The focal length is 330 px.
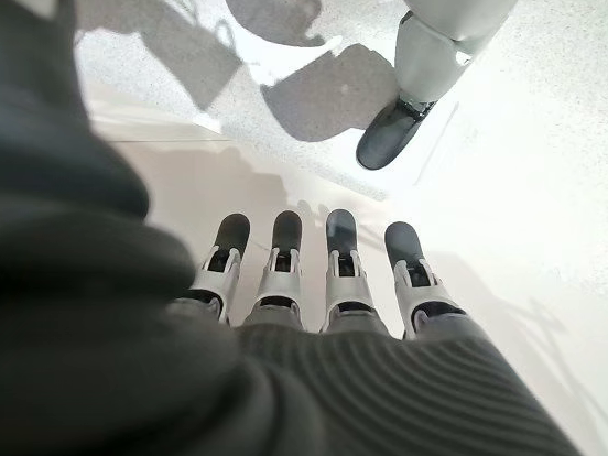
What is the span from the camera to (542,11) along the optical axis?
18.99 inches

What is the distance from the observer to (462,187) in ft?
1.791

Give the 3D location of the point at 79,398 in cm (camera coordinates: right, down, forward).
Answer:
(-2.9, 2.2, 4.1)

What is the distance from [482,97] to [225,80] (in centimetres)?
40.3

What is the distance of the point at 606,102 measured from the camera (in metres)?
0.500

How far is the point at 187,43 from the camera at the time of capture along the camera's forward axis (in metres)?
0.520

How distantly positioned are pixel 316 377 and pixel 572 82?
638mm

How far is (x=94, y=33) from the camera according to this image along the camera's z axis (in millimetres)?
523

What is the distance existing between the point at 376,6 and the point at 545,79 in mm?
274

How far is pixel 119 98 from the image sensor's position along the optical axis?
0.440 meters

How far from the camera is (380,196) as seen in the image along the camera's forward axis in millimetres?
557

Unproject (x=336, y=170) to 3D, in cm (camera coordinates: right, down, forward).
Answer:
(5.4, -9.7, 55.2)

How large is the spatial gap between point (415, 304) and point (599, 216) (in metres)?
0.625

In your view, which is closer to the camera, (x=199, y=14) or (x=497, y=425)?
(x=497, y=425)

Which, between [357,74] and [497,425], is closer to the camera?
[497,425]

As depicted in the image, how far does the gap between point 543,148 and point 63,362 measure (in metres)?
0.641

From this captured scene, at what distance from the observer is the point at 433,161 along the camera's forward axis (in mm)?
540

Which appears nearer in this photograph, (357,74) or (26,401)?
(26,401)

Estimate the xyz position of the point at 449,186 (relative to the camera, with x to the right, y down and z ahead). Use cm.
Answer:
(23.7, -6.7, 54.7)

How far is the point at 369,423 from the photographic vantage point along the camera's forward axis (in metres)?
0.051

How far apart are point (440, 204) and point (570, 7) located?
32.6 cm
